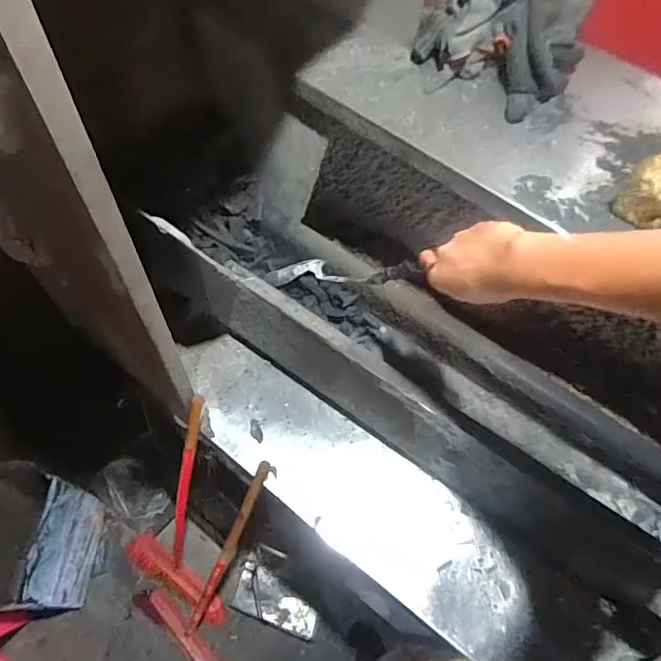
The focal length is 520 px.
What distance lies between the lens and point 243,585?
1375mm

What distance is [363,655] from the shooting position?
131.3 cm

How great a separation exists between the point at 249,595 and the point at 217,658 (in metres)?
0.171

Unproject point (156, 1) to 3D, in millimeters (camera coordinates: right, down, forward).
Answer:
(-271, -501, 844)

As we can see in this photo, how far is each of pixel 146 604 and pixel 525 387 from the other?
1.177 meters

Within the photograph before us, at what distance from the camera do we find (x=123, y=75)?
884 mm

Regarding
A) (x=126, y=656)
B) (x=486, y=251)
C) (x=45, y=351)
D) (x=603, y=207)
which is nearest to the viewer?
(x=486, y=251)

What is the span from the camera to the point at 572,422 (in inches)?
29.26

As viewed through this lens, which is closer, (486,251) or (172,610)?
(486,251)

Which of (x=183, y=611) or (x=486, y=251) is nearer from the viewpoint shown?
(x=486, y=251)

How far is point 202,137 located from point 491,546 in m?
0.839

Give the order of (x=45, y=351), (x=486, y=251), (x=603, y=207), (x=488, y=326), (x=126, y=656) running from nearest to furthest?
(x=486, y=251)
(x=603, y=207)
(x=488, y=326)
(x=126, y=656)
(x=45, y=351)

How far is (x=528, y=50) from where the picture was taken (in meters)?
0.722

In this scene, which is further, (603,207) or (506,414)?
(506,414)

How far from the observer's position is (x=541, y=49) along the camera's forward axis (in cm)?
73.4

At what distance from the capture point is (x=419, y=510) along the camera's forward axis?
85.2 centimetres

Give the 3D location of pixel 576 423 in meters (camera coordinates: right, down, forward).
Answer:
(0.341, 0.133, 0.742)

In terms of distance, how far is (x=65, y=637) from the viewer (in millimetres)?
1303

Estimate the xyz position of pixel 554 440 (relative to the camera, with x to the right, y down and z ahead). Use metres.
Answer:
(0.337, 0.169, 0.800)

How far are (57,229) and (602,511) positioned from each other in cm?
80.0

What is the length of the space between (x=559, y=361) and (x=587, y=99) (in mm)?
387

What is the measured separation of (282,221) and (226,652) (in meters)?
1.123

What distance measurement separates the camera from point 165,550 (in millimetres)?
1318
